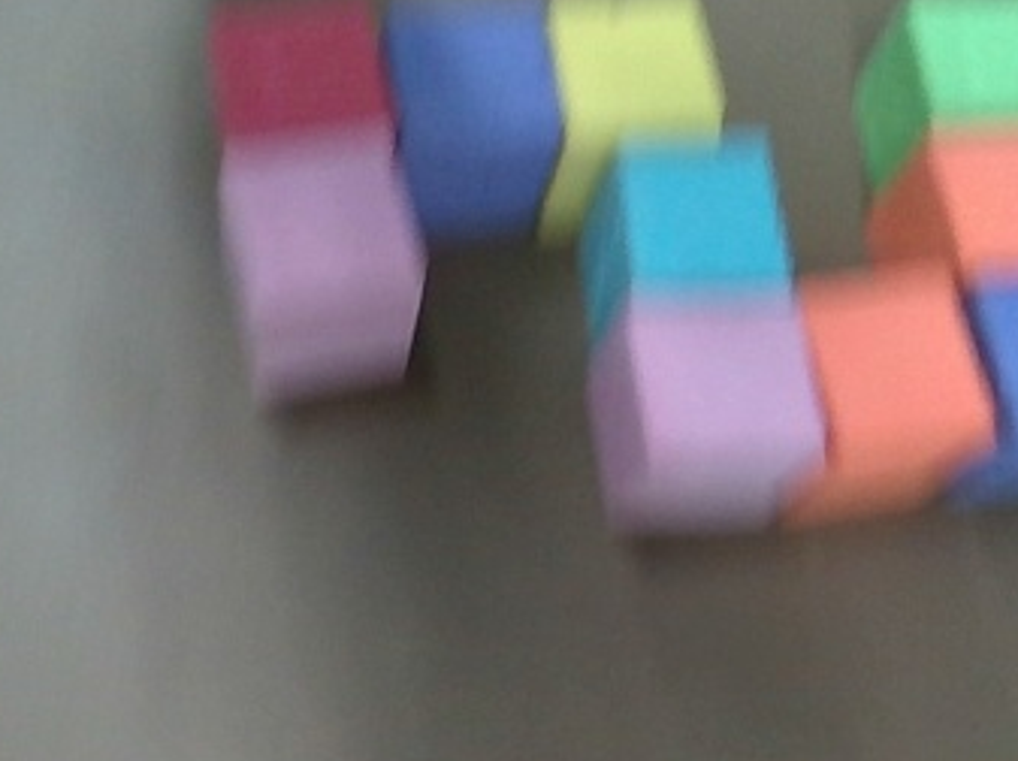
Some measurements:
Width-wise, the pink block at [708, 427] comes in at 86 mm.
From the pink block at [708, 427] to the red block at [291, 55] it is 201 mm.
